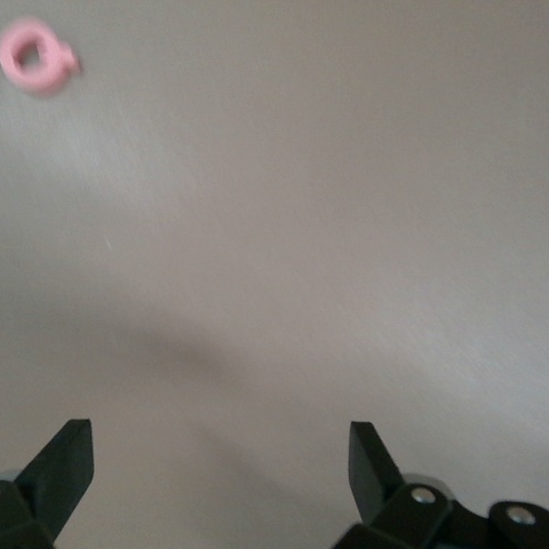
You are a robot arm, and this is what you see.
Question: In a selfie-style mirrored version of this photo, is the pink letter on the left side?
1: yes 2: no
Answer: 2

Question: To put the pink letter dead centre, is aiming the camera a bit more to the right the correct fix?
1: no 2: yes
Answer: 1

